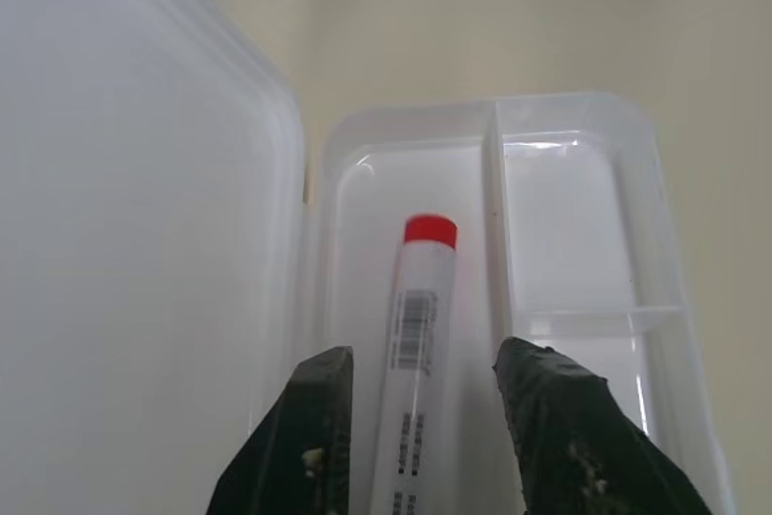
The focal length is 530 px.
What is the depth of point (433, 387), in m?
0.115
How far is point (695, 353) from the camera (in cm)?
11.9
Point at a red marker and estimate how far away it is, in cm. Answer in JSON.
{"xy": [416, 381], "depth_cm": 11.6}
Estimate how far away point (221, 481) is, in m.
0.068
